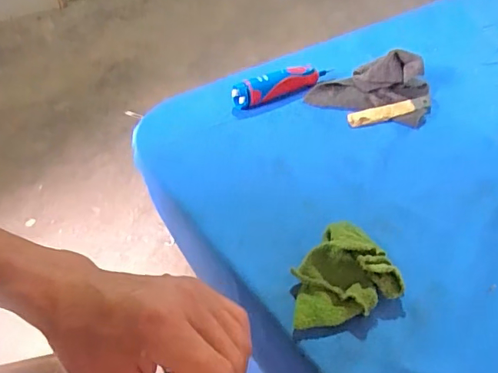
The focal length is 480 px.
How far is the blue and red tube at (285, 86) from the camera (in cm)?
64.1
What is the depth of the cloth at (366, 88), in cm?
63.5
